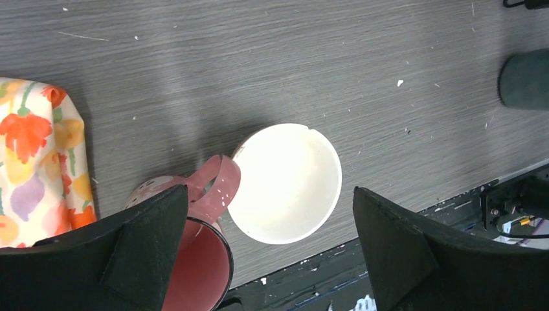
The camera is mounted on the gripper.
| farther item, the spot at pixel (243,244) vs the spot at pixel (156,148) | the spot at pixel (243,244) |
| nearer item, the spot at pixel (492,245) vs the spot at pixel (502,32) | the spot at pixel (492,245) |
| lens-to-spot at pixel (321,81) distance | 12.6 inches |
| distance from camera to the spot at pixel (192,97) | 10.9 inches |
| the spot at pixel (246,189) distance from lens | 11.5 inches |
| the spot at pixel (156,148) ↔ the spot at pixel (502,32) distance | 19.6 inches |
